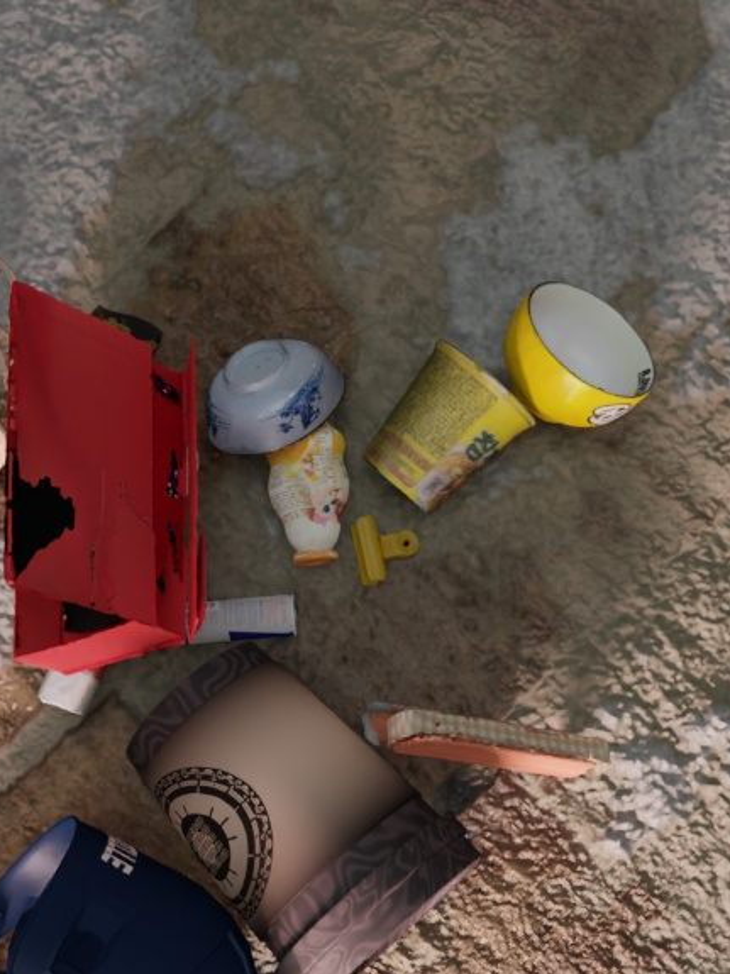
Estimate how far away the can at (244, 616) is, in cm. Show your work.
Opposite edges: (199, 625), (296, 618)
Actual size ≈ 7.6 cm
Apparent size = √((296 − 199)² + (625 − 618)²) = 97 px
Focal length ≈ 1550 px
Distance = focal length × actual size / apparent size = 1550 × 7.6 / 97 = 121.4 cm
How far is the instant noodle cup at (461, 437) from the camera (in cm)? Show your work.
Opposite edges: (492, 376), (398, 490)
Actual size ≈ 11.3 cm
Apparent size = √((492 − 398)² + (490 − 376)²) = 148 px
Distance = focal length × actual size / apparent size = 1550 × 11.3 / 148 = 118.3 cm
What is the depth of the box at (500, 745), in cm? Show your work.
Opposite edges: (363, 723), (608, 759)
Actual size ≈ 17.9 cm
Apparent size = √((608 − 363)² + (759 − 723)²) = 248 px
Distance = focal length × actual size / apparent size = 1550 × 17.9 / 248 = 111.9 cm
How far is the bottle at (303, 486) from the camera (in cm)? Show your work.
Opposite edges: (323, 424), (322, 565)
Actual size ≈ 10.9 cm
Apparent size = √((323 − 322)² + (565 − 424)²) = 141 px
Distance = focal length × actual size / apparent size = 1550 × 10.9 / 141 = 119.8 cm
